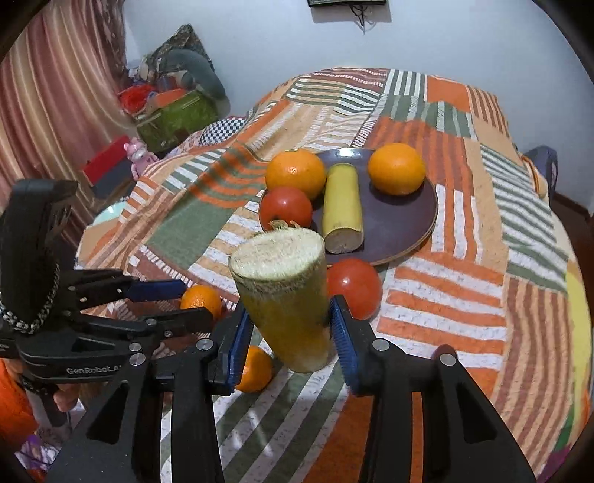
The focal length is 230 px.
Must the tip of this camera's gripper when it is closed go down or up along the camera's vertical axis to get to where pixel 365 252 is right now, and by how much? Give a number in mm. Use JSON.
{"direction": "up", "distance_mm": 32}

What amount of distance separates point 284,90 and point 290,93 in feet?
0.10

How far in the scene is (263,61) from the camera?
1065 mm

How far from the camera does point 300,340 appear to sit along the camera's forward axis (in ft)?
0.35

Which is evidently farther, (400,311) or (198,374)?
(400,311)

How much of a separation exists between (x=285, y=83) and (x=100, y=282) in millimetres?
607

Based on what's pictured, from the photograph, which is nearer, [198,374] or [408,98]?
[198,374]

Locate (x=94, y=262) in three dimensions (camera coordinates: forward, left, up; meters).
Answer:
(0.280, 0.328, -0.027)

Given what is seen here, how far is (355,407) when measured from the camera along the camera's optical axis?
11.7 centimetres

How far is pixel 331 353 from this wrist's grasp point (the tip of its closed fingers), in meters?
0.05

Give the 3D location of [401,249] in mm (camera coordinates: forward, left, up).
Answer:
(175, -92, -3)

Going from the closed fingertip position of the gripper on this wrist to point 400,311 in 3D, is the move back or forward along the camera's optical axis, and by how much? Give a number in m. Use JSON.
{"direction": "forward", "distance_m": 0.025}

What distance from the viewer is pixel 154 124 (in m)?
1.15

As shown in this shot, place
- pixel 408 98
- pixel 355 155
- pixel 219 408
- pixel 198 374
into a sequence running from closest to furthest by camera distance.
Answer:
pixel 198 374 → pixel 219 408 → pixel 355 155 → pixel 408 98

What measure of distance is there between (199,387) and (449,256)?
20.7cm

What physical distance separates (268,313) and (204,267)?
0.16 metres

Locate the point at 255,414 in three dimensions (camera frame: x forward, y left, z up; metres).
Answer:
(0.120, 0.022, -0.110)

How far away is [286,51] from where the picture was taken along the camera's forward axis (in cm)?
97.2

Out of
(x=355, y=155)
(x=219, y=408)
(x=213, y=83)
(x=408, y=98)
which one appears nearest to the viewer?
(x=219, y=408)

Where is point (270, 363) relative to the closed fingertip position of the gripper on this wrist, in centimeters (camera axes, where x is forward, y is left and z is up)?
(1.1, 1.5, -4.2)

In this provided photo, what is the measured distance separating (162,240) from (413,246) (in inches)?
11.19

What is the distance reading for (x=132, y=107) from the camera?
3.608ft

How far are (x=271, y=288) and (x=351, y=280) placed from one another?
0.249ft

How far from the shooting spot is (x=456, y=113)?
1.071 ft

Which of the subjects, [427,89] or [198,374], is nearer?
[198,374]

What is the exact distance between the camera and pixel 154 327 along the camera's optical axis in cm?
11.3

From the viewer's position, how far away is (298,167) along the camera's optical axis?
8.72 inches
